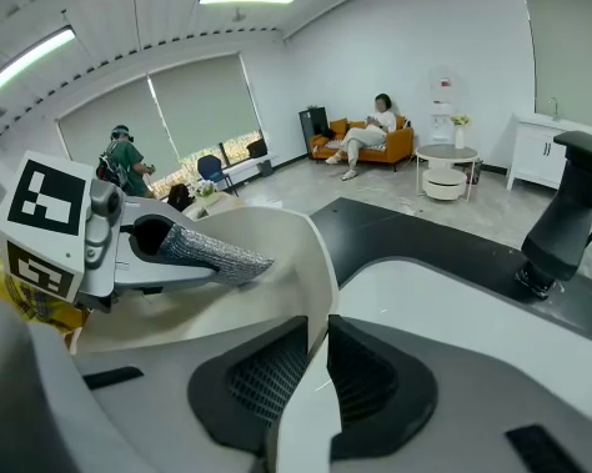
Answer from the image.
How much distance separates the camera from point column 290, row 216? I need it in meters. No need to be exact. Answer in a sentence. I'd estimate 0.2 m.
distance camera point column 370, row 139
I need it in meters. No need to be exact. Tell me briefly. About 2.2 m.
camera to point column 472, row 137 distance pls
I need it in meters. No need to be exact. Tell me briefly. 1.6 m.
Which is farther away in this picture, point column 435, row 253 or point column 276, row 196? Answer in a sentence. I think point column 276, row 196.
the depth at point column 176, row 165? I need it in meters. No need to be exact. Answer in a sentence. Its depth is about 3.1 m.
